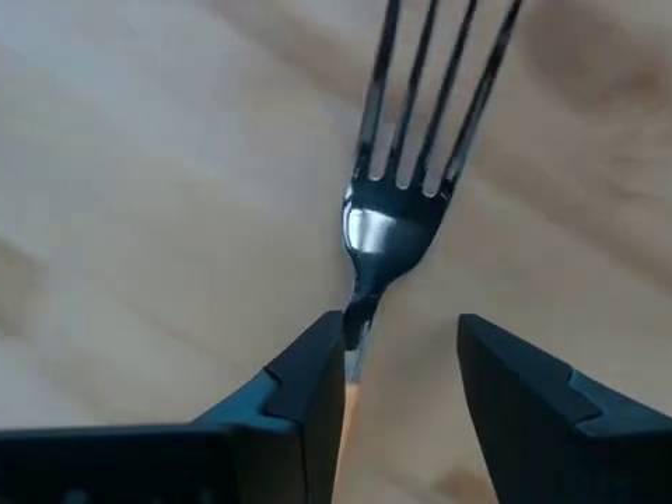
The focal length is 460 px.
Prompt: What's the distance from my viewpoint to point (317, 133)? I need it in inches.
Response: It's about 3.8 inches away.

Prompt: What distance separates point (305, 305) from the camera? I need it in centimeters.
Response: About 11.0 centimeters.

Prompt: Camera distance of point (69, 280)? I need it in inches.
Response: It's 4.9 inches away.

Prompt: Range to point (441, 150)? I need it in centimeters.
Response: That's 9.2 centimeters.

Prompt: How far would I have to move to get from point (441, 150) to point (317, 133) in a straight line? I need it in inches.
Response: About 1.0 inches, straight-line.

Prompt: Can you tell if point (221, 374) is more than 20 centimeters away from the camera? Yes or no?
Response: No.

